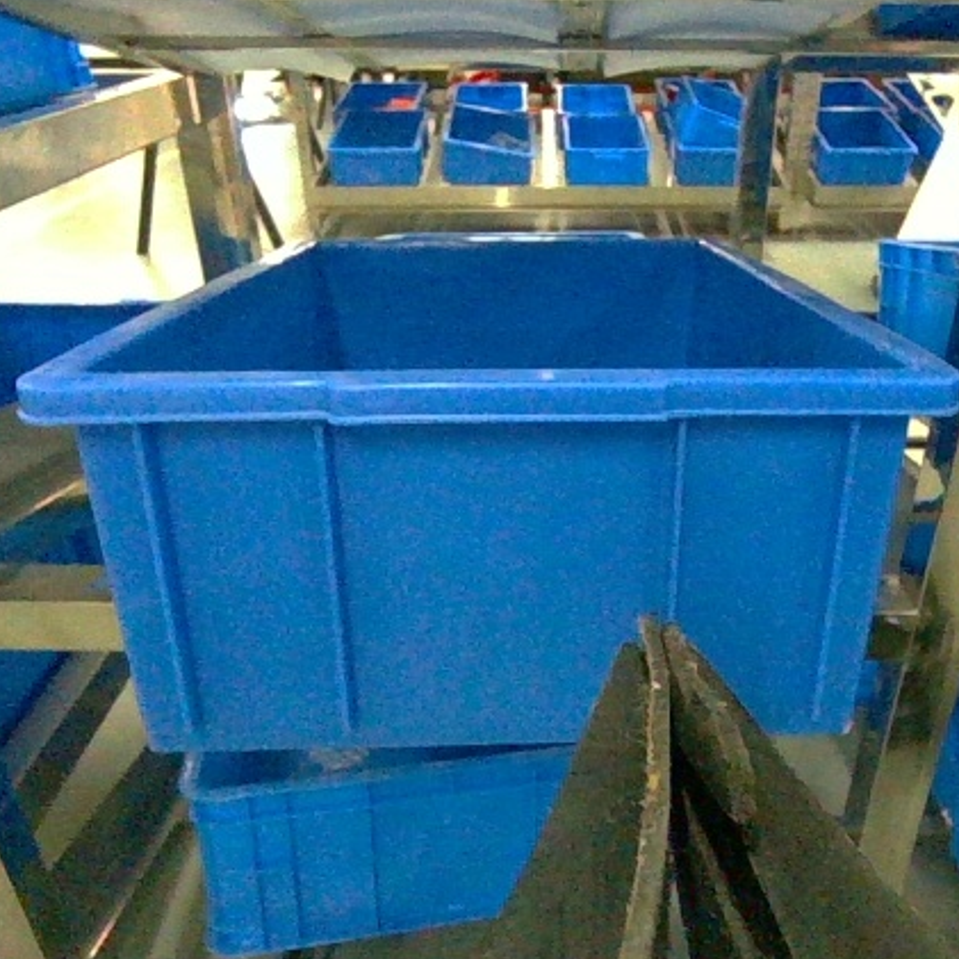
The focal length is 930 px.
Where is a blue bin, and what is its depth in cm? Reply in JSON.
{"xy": [504, 449], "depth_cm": 34.2}
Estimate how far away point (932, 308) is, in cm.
99.9
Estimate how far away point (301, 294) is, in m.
0.696
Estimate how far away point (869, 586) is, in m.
0.384
